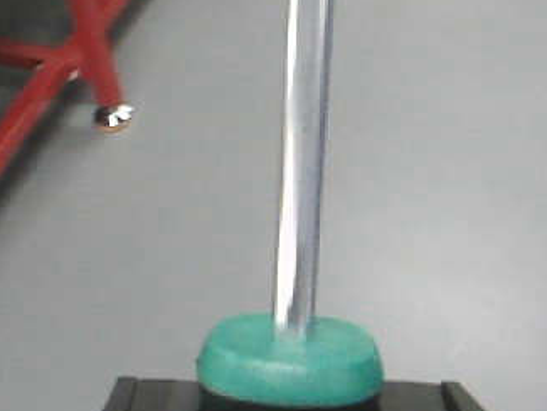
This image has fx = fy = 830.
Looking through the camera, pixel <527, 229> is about one hundred fifty-two centimetres away.
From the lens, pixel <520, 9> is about one hundred ninety-six centimetres away.
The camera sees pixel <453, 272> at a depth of one hundred forty-six centimetres.
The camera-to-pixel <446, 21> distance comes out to one hundred ninety-four centimetres.
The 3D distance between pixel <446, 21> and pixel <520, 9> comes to eighteen centimetres.
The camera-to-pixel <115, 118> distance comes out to one hundred seventy-five centimetres.
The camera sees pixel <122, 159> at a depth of one hundred seventy centimetres.
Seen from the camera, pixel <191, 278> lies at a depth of one hundred forty-nine centimetres.
